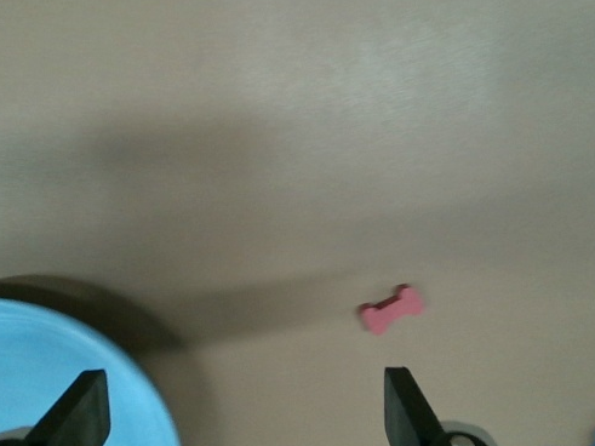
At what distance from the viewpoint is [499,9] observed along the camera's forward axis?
23.7 centimetres

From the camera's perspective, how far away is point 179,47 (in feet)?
0.76

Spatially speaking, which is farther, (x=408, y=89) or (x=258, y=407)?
(x=258, y=407)

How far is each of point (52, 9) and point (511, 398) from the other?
33.0 centimetres

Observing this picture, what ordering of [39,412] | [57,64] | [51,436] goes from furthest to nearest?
1. [39,412]
2. [57,64]
3. [51,436]

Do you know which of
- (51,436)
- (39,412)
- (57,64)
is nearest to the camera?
(51,436)

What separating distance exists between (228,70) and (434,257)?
0.489 feet

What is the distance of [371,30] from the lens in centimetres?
23.5

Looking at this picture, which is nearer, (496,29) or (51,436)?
(51,436)

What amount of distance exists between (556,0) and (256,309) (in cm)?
22.5

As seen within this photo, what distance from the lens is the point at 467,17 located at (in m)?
0.24

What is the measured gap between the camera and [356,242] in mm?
257

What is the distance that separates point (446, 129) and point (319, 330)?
0.13 meters

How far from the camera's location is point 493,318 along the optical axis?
0.893 feet

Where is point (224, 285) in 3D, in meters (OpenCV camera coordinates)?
(-0.040, 0.034, 0.257)

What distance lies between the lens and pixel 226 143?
0.793 feet

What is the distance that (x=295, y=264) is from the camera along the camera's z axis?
0.845 ft

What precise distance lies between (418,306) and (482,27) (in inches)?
5.90

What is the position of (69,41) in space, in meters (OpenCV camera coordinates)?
(-0.114, -0.091, 0.226)

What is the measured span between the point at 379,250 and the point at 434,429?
0.482 feet

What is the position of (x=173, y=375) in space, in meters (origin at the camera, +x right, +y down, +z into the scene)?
(-0.070, 0.086, 0.266)

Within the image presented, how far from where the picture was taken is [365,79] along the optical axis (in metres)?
0.24

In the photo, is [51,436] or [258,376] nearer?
[51,436]
